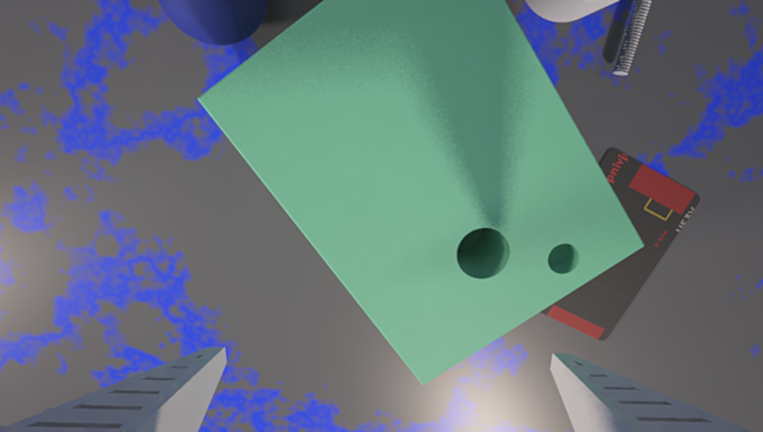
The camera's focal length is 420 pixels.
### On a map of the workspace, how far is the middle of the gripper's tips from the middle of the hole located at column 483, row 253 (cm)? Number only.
4

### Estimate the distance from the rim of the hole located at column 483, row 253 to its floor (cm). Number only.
3

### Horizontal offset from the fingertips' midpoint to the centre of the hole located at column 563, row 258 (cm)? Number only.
6

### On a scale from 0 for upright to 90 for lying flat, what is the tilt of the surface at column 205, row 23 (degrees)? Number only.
40

